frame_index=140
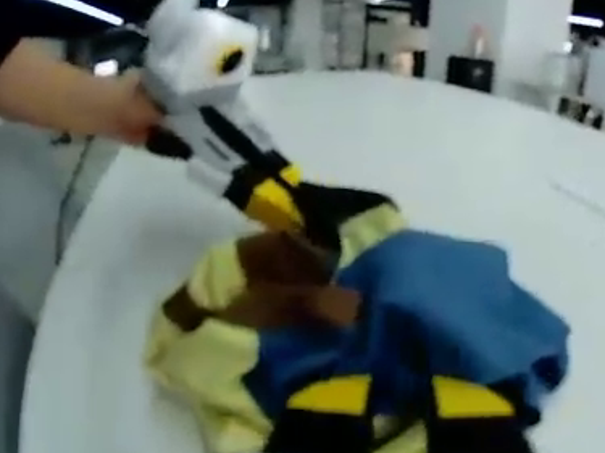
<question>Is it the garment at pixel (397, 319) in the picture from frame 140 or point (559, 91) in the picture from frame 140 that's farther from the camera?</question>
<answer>point (559, 91) in the picture from frame 140</answer>
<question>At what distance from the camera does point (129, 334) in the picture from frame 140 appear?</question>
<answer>197 mm</answer>
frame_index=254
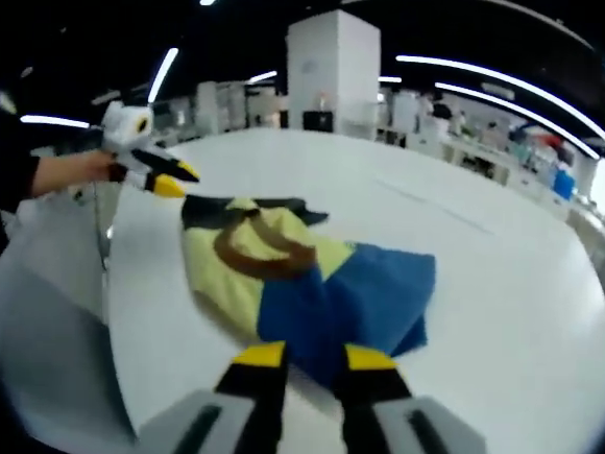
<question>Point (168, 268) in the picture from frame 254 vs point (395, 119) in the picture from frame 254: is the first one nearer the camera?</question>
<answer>yes</answer>
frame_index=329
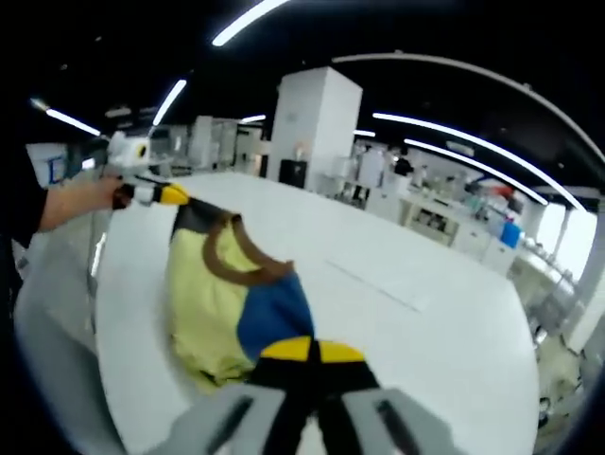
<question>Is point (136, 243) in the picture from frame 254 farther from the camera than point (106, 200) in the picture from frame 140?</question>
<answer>no</answer>
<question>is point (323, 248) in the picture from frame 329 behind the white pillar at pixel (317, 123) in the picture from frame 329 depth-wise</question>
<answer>no</answer>
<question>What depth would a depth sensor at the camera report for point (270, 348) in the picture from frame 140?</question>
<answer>123 mm</answer>
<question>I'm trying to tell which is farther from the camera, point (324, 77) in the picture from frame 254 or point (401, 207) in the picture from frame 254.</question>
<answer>point (324, 77) in the picture from frame 254</answer>
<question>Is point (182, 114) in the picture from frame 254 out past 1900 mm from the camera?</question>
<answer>yes</answer>
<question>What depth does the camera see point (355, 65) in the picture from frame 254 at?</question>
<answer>2456 mm</answer>
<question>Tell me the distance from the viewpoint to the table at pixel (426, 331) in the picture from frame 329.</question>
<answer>326 mm</answer>
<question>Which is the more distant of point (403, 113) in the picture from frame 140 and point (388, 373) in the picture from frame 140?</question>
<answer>point (403, 113) in the picture from frame 140</answer>
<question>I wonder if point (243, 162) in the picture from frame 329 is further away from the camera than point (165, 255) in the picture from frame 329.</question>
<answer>yes</answer>
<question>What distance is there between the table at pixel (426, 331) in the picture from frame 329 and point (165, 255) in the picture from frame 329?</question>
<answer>631 mm</answer>
